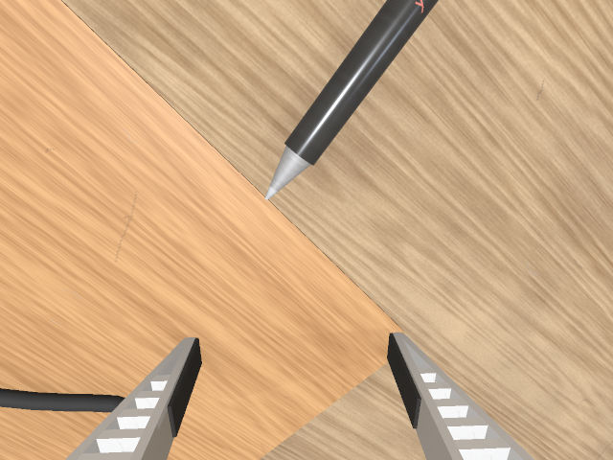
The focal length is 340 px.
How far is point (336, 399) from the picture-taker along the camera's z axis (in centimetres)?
13.7

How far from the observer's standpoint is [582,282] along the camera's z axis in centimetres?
12.5

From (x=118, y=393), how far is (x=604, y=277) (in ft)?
0.610

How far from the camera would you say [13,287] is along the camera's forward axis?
0.368 feet

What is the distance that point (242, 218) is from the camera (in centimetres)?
10.9

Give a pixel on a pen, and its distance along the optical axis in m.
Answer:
(349, 86), 0.088 m

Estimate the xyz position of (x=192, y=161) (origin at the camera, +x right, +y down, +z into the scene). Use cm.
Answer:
(-3.4, -2.0, 10.2)

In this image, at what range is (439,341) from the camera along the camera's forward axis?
13.1cm

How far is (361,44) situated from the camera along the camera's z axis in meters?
0.087

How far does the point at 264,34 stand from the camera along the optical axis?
0.092 metres

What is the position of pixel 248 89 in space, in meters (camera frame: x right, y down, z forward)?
(-0.016, -0.040, 0.097)

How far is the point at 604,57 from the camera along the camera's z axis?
3.91 inches

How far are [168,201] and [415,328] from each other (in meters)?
0.098
